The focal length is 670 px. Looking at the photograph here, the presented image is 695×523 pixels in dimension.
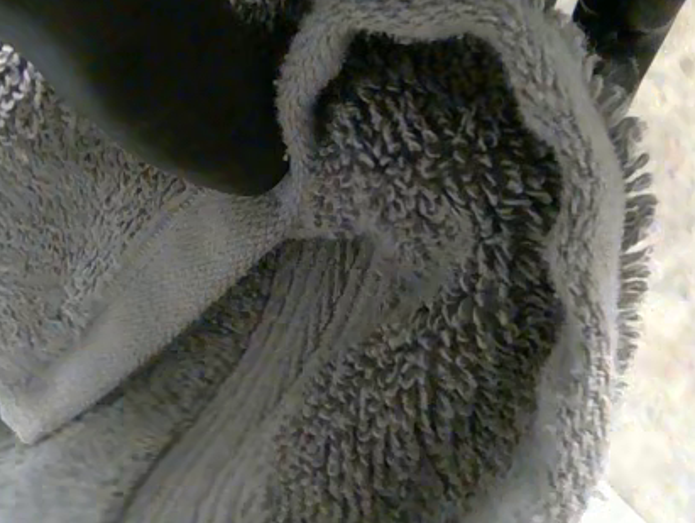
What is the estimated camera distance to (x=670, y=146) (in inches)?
24.08

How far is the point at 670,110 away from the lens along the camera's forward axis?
0.609 metres

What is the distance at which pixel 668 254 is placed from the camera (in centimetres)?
62.1

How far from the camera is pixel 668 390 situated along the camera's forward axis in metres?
0.631

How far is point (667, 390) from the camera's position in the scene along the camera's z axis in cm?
63.1

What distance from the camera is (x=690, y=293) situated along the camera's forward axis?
24.13 inches
